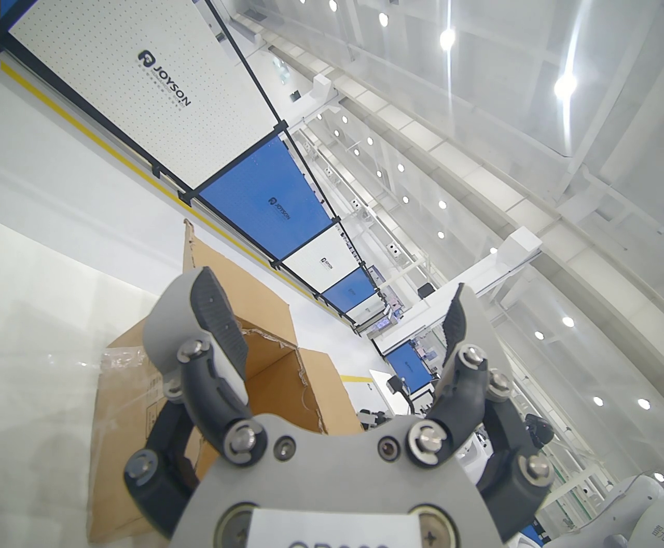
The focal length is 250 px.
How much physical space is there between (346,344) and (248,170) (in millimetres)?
3562

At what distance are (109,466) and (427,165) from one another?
11.230 meters

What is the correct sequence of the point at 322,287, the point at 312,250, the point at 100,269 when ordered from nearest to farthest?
the point at 100,269 → the point at 312,250 → the point at 322,287

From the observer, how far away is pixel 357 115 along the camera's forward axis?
10.864 m

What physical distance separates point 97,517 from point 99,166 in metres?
1.994

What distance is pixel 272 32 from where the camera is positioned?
10431 mm

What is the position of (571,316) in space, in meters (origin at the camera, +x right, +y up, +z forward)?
(7.417, -1.334, 7.471)

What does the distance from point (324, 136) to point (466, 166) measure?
6.590 m

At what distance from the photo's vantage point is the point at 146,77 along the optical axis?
1554mm

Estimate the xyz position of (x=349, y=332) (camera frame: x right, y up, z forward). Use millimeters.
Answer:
(284, -1402, 5957)

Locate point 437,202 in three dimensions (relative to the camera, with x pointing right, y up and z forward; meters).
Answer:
(3.999, 2.924, 9.948)

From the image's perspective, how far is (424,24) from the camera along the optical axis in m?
7.138

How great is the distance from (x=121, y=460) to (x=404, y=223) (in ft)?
37.283

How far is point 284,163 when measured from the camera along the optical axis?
8.293 ft

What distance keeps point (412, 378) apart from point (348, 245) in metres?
5.978

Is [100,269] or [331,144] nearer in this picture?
[100,269]

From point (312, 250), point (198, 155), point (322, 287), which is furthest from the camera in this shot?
point (322, 287)

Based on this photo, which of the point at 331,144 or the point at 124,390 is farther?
the point at 331,144

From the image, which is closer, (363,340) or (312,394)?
(312,394)

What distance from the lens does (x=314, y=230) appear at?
3.468 metres

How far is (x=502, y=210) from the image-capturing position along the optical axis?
784.8 centimetres

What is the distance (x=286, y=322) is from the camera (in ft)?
1.925

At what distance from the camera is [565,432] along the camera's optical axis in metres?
7.832
